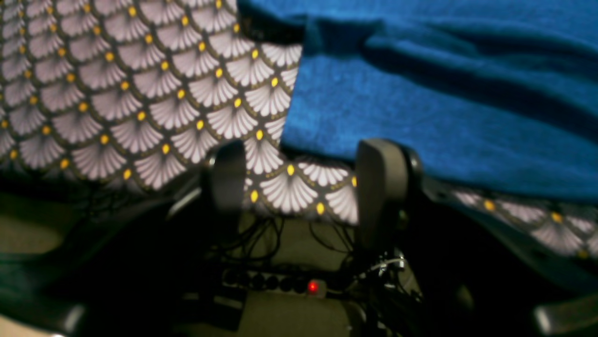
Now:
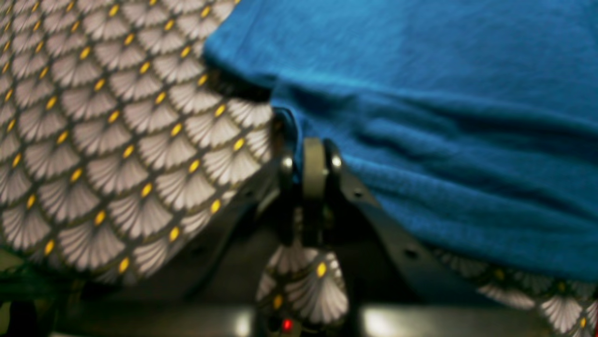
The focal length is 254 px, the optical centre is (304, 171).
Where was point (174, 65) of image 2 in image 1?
[209, 17]
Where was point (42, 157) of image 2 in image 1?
[109, 103]
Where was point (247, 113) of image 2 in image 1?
[279, 54]
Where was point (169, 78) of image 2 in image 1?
[207, 29]
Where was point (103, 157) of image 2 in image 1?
[161, 100]
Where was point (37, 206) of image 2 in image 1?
[111, 142]
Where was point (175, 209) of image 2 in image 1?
[226, 139]
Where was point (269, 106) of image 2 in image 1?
[300, 44]
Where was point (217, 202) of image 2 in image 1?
[260, 131]
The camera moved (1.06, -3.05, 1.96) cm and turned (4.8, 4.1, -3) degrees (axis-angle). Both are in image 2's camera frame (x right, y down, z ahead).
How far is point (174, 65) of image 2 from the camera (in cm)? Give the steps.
In image 1: (209, 17)
Lens distortion: small
Without the rotation = (209, 17) rotated by (-4.8, -4.1, 3) degrees = (200, 36)
Disparity in y = 36 - 65 = -29 px
Pixels from centre = 36 - 171 = -135 px
Depth = (focal length × move down - pixels from centre × move ahead) / disparity = (254 × (-3.05) - (-135) × 1.96) / (-29) = (-774.7 - (-264.6)) / (-29) = -510.1 / (-29) = 17.6 cm
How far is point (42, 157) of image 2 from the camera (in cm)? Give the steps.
In image 1: (109, 103)
Lens distortion: small
Without the rotation = (109, 103) rotated by (-4.8, -4.1, 3) degrees = (87, 111)
Disparity in y = 111 - 157 = -46 px
Pixels from centre = 111 - 171 = -60 px
Depth = (focal length × move down - pixels from centre × move ahead) / disparity = (254 × (-3.05) - (-60) × 1.96) / (-46) = (-774.7 - (-117.6)) / (-46) = -657.1 / (-46) = 14.3 cm
